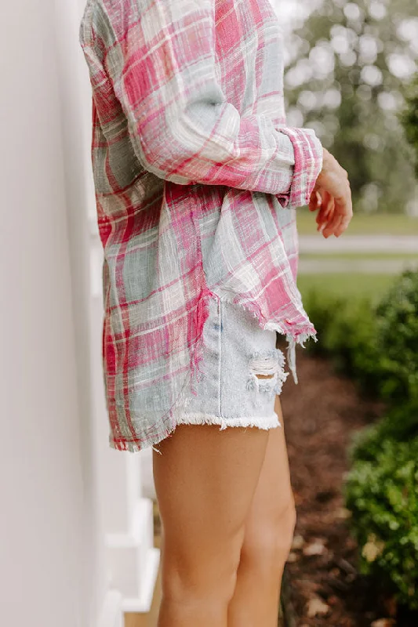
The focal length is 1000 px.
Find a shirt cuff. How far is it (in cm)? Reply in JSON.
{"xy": [303, 166], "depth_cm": 144.3}
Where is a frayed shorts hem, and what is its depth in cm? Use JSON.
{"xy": [229, 421], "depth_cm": 142.9}
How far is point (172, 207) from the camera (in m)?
1.449
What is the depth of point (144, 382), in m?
1.463
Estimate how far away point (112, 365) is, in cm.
153.5
